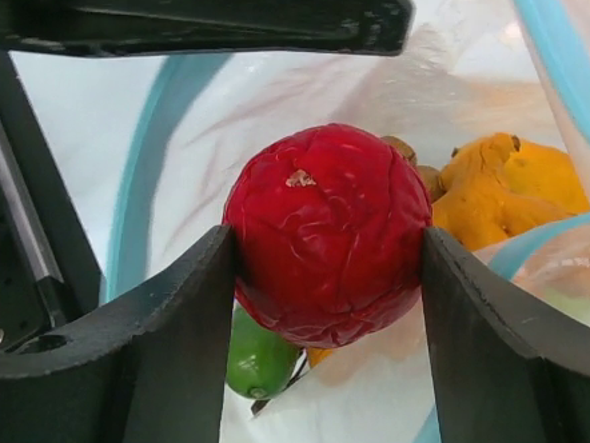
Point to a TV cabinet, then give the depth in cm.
I can't tell, because I don't see any TV cabinet.
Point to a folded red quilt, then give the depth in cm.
I can't find the folded red quilt in this picture.
